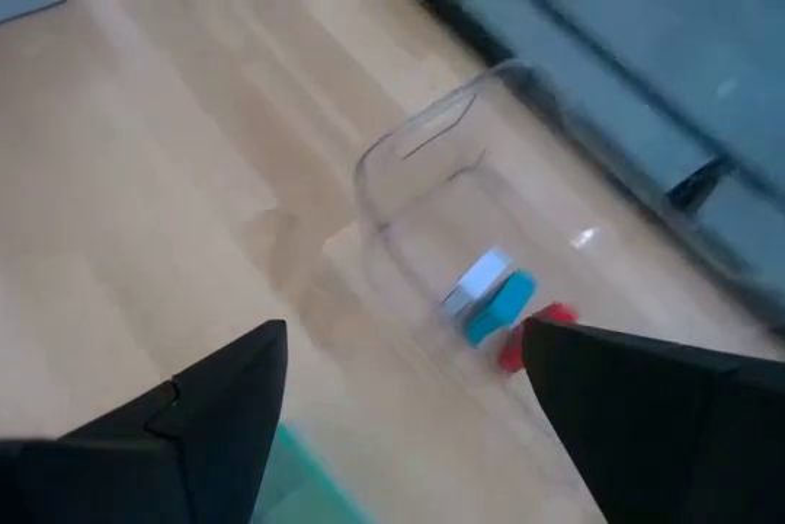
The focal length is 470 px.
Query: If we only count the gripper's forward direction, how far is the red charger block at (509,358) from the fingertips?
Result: Estimated 19.3cm.
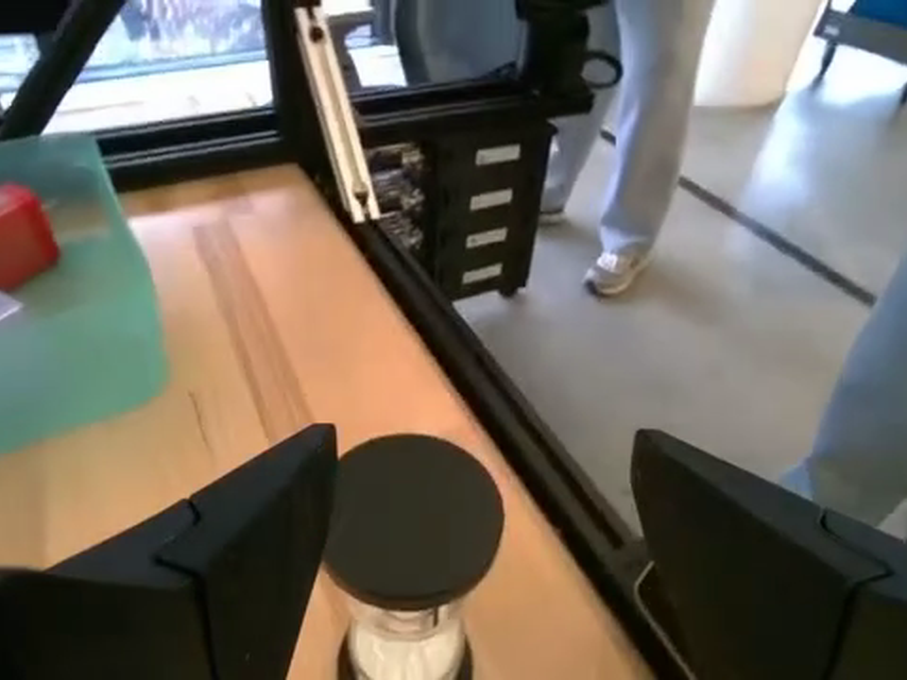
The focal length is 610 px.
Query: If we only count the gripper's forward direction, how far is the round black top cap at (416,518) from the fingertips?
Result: Estimated 2.6cm.
